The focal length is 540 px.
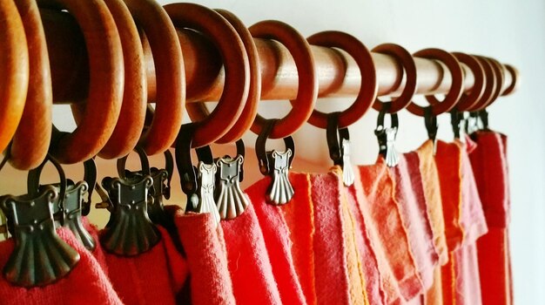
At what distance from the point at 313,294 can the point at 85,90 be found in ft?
0.69

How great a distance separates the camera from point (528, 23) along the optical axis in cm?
121

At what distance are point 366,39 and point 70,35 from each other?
1.71 ft

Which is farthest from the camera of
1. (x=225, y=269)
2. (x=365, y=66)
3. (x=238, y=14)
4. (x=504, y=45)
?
(x=504, y=45)

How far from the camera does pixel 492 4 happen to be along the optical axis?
1029 mm

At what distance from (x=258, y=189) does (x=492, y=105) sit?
829 mm

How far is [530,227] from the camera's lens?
122 centimetres

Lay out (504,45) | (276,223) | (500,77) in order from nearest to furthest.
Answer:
(276,223) → (500,77) → (504,45)

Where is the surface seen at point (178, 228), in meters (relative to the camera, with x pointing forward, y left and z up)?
(0.24, 0.04, -0.03)

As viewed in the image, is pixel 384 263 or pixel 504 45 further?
pixel 504 45

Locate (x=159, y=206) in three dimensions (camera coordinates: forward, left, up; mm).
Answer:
(257, 53, -25)

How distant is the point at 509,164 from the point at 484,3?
13.3 inches

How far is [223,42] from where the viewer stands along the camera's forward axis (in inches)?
9.8

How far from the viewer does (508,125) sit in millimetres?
1108

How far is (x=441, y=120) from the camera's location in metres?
0.87

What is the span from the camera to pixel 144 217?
236 mm

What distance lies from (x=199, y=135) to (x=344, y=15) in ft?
1.40

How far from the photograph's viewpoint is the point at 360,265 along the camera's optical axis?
0.38 m

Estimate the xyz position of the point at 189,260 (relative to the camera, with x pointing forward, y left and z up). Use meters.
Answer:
(0.24, 0.04, -0.05)

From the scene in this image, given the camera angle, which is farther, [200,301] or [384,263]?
[384,263]

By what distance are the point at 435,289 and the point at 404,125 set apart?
0.26 m

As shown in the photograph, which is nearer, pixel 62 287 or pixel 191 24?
pixel 62 287

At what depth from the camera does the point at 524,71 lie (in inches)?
47.4
